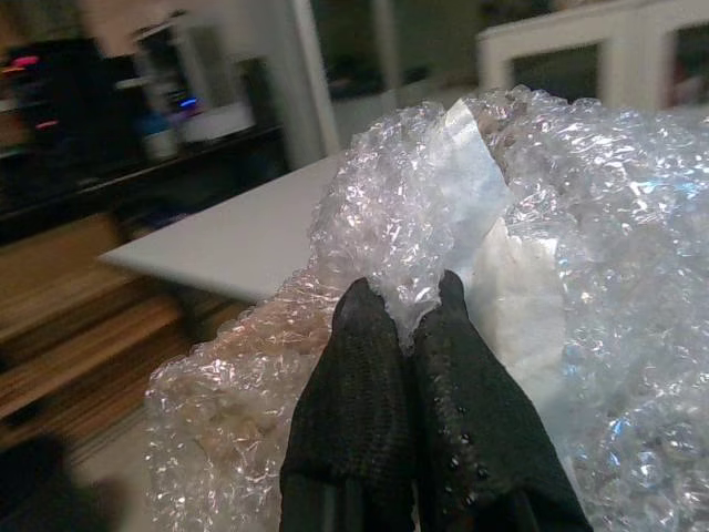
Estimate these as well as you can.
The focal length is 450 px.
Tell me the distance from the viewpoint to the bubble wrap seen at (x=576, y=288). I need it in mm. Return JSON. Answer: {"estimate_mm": 100}
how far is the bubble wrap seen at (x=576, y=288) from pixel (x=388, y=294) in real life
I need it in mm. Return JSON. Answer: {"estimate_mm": 45}
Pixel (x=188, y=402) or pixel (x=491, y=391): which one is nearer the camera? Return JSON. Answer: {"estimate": "pixel (x=491, y=391)"}
